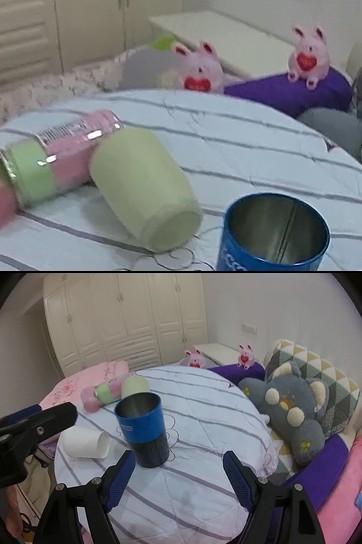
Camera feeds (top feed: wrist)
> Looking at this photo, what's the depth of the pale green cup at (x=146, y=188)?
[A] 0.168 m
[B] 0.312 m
B
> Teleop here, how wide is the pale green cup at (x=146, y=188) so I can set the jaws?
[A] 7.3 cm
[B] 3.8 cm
A
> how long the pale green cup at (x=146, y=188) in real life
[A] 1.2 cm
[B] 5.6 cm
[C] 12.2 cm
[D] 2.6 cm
C
